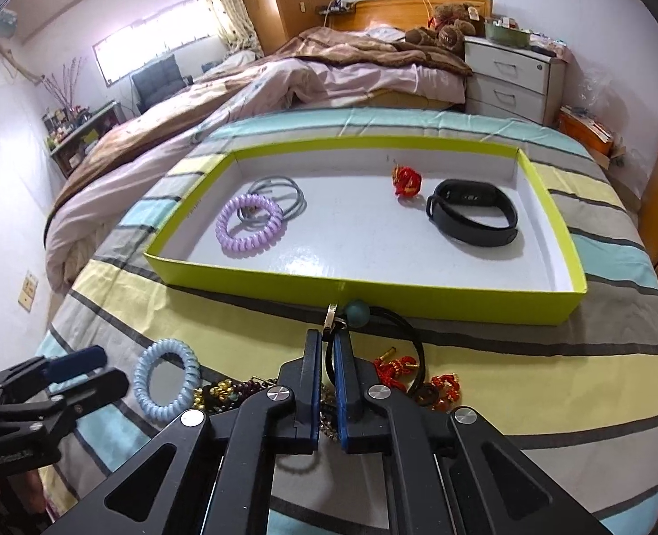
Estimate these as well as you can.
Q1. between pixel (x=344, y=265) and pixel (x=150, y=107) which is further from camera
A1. Pixel (x=150, y=107).

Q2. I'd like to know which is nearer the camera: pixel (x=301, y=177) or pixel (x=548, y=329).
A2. Pixel (x=548, y=329).

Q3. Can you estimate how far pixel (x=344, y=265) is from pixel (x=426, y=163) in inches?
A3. 5.0 inches.

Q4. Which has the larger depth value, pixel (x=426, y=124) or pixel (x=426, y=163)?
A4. Pixel (x=426, y=124).

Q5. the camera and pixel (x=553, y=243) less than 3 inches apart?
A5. No.

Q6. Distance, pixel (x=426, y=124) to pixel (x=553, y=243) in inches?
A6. 8.8 inches.

